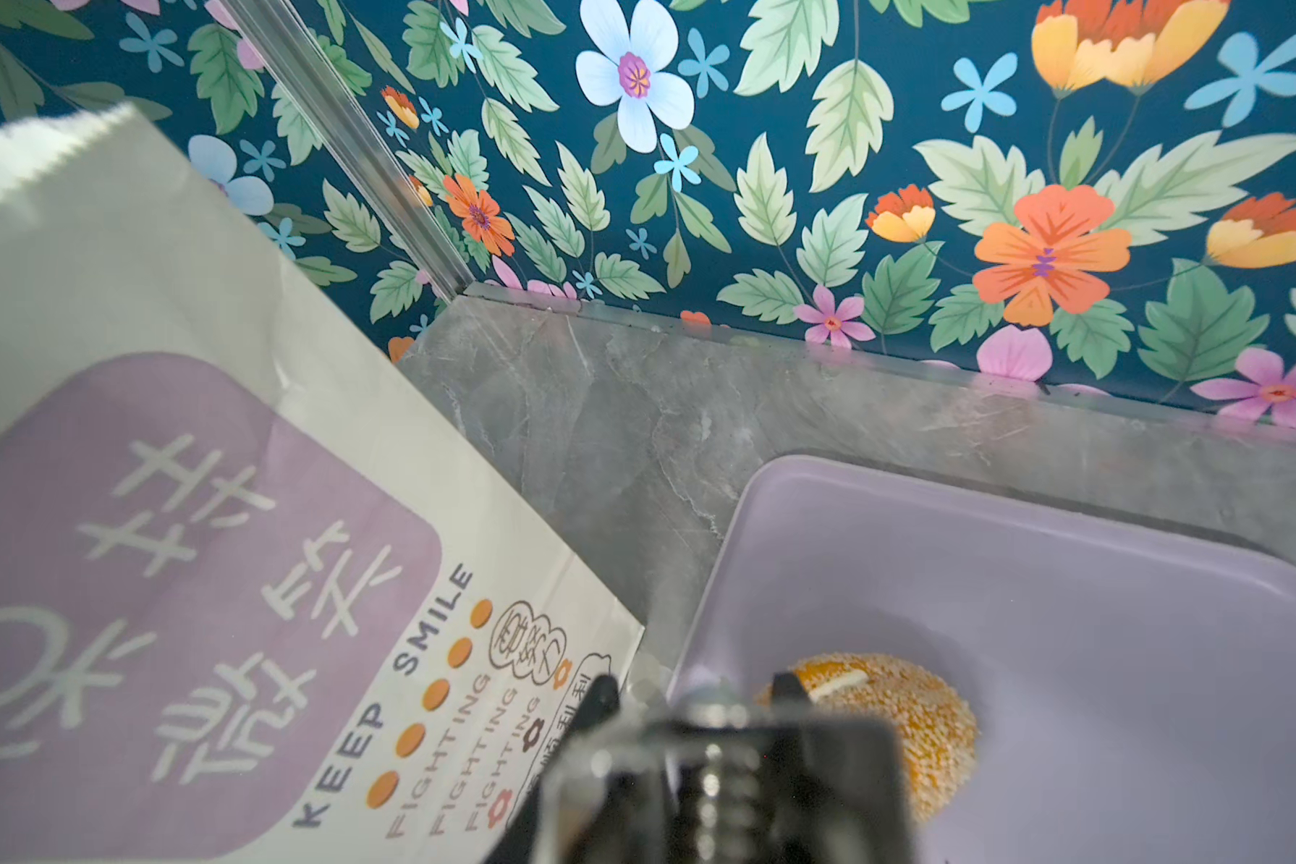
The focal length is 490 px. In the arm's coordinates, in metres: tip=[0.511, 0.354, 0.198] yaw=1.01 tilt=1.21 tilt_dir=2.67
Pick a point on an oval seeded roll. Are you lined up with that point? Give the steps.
Oval seeded roll: at (903, 695)
Spot straight below the gripper: (783, 801)
Error right in the picture ≈ 0.055 m
Error up in the picture ≈ 0.027 m
Picture right, in the arm's axes = (cos(yaw), sin(yaw)) = (cos(1.01), sin(1.01)) = (0.532, 0.847)
Picture up, in the arm's axes = (-sin(yaw), cos(yaw)) = (-0.847, 0.532)
Move = error right × picture right + error up × picture up = 0.055 × (0.532, 0.847) + 0.027 × (-0.847, 0.532) = (0.006, 0.061) m
New position = tip + move = (0.511, 0.354) + (0.006, 0.061) = (0.517, 0.415) m
Length of the move = √(0.006² + 0.061²) = 0.061 m
Lined up (within 0.02 m)? 0.061 ≥ 0.02, so no
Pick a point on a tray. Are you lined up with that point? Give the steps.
Tray: at (1149, 658)
Spot straight below the gripper: (783, 801)
Error right in the picture ≈ 0.167 m
Error up in the picture ≈ 0.041 m
Picture right, in the arm's axes = (cos(yaw), sin(yaw)) = (cos(1.01), sin(1.01)) = (0.532, 0.847)
Picture up, in the arm's axes = (-sin(yaw), cos(yaw)) = (-0.847, 0.532)
Move = error right × picture right + error up × picture up = 0.167 × (0.532, 0.847) + 0.041 × (-0.847, 0.532) = (0.054, 0.163) m
New position = tip + move = (0.511, 0.354) + (0.054, 0.163) = (0.565, 0.517) m
Length of the move = √(0.054² + 0.163²) = 0.172 m
Lined up (within 0.02 m)? 0.172 ≥ 0.02, so no
